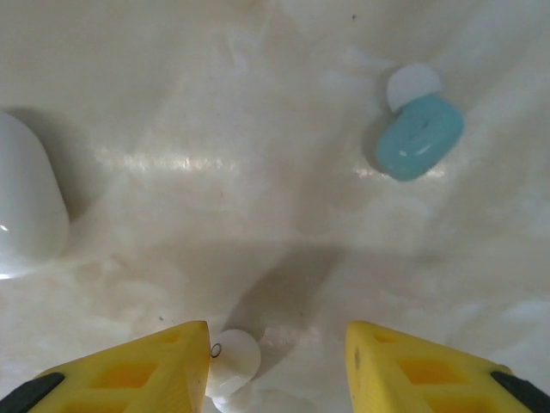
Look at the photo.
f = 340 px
- the spot at (x=191, y=389) vs the spot at (x=477, y=342) nearer camera: The spot at (x=191, y=389)
- farther of the spot at (x=123, y=226) and the teal earbud at (x=419, y=133): The spot at (x=123, y=226)
- the spot at (x=170, y=184) range from camera: 9.6 cm
- range the spot at (x=85, y=68) to the closed white case at (x=26, y=215): 4.2 cm
- the closed white case at (x=26, y=215) z-depth: 8.3 cm
